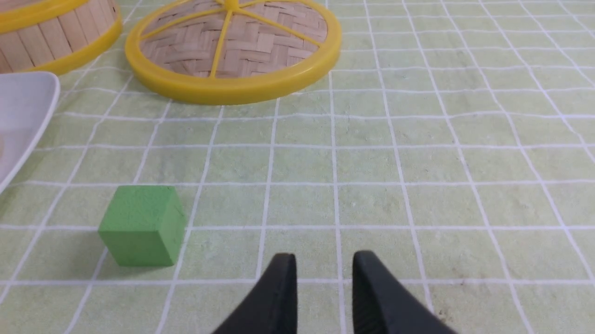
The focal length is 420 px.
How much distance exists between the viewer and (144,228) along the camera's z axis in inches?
9.12

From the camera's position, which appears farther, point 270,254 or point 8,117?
point 8,117

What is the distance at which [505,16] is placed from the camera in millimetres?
501

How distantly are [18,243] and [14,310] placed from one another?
5.1cm

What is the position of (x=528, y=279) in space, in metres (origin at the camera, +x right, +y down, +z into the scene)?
(0.129, 0.061, 0.246)

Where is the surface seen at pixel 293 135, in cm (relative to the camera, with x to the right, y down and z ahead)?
(-1.0, -3.2, 34.3)

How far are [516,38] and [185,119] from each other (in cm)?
36.1

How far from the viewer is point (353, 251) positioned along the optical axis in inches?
10.27

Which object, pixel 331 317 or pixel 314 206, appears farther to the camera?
pixel 314 206

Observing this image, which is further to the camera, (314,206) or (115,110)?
(115,110)

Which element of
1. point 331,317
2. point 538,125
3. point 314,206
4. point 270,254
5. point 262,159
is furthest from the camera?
point 538,125

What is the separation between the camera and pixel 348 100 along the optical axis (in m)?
0.378

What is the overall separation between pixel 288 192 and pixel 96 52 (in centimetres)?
28.8

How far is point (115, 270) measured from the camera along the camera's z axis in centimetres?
25.3

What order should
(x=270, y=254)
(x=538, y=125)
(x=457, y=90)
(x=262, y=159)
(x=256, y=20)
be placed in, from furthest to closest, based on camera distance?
(x=256, y=20) > (x=457, y=90) > (x=538, y=125) > (x=262, y=159) > (x=270, y=254)

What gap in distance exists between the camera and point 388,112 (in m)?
0.365

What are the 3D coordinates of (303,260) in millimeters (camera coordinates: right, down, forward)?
(-2, 53, 256)

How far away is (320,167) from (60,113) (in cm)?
23.4

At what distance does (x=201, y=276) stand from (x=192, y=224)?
0.136 feet

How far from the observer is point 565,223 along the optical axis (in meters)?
0.276

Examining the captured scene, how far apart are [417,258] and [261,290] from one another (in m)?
0.184

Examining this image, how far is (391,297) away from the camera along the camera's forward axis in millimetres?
89

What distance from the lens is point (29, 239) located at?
270 mm
